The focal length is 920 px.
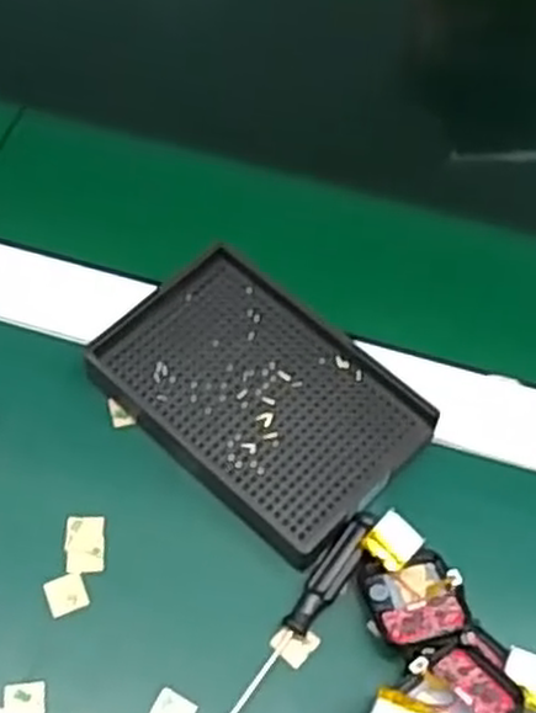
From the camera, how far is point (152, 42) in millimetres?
1053

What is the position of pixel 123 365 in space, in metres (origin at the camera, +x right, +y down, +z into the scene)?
(-0.065, 0.004, 0.412)

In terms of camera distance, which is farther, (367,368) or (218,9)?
(218,9)

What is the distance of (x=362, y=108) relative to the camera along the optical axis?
3.683ft

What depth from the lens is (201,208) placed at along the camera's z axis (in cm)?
52.6

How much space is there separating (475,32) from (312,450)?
0.817m

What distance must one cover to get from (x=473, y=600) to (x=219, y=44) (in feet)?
2.761

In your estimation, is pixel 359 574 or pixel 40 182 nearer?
pixel 359 574

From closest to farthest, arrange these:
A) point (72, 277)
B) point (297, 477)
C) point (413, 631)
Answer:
point (413, 631) < point (297, 477) < point (72, 277)

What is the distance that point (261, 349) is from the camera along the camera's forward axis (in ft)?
1.384

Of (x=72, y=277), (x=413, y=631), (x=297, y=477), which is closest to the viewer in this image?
(x=413, y=631)

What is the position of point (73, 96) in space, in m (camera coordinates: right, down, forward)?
(-0.222, -0.296, 1.057)

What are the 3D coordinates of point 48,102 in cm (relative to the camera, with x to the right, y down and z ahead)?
(-24.9, -28.8, 105.2)

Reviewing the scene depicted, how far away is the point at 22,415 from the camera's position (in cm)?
41.6

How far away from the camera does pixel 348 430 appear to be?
40.3cm

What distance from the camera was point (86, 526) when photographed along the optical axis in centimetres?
39.0

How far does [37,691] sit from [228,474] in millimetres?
116

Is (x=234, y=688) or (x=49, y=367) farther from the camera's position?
(x=49, y=367)

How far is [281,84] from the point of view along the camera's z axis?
43.36 inches

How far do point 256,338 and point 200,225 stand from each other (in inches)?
4.75

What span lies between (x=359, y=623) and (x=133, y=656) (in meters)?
0.093

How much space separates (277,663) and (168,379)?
0.132m

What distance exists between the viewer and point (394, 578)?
0.375 meters
